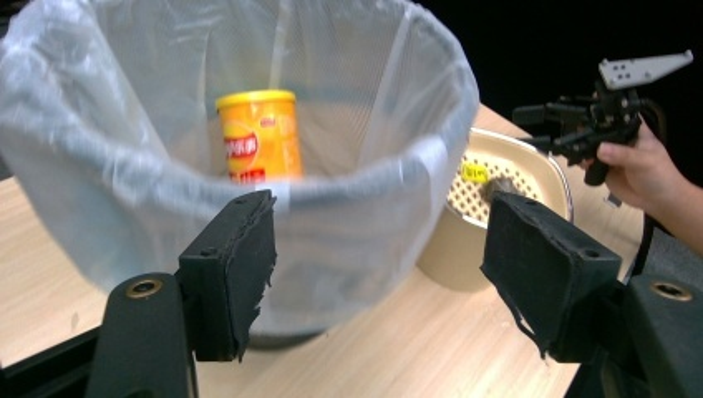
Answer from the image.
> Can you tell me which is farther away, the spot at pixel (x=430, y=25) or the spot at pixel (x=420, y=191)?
The spot at pixel (x=430, y=25).
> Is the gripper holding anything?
No, the gripper's jaws are open and empty.
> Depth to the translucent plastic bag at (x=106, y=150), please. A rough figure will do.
14 centimeters.
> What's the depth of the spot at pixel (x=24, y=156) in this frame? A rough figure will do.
15 centimeters.
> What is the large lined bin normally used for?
It is normally used for collecting trash.
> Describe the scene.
A large bin with a translucent plastic liner stands on a light wood surface, with an orange canister with a yellow lid visible in it. Behind it to the right is a beige container with a perforated top, and a hand holds a dark mechanical device. Two black gripper jaws reach in from the bottom of the view.
